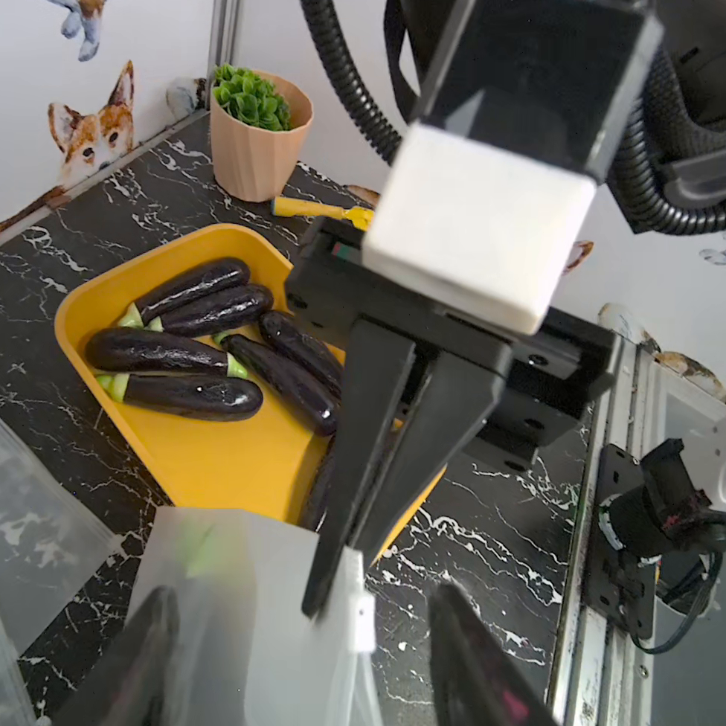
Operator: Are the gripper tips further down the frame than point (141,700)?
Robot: no
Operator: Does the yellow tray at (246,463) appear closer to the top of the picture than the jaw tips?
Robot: yes
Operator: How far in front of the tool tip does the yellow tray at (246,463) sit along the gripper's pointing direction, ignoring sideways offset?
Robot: 31.6 cm
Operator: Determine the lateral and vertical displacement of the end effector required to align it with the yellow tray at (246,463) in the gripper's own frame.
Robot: left 5.9 cm, then down 24.0 cm
